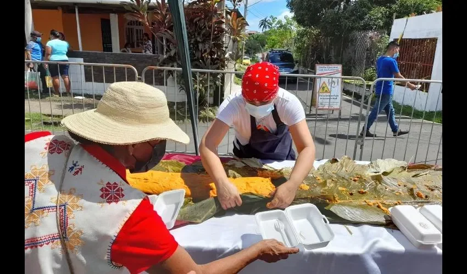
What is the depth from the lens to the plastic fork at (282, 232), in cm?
174.4
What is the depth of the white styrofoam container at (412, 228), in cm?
168.4
